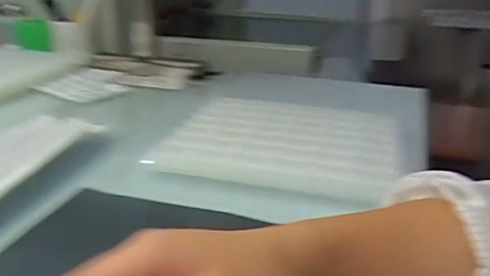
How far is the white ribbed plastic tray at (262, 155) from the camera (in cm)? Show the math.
Endpoints: (162, 141), (396, 178)
Physical size ~ 28.5 cm
Apparent size = sqrt((396 - 162)**2 + (178 - 141)**2) = 237 px
Focal length ~ 490 px
Depth = focal length * physical size / apparent size = 490 * 28.5 / 237 = 58.9 cm
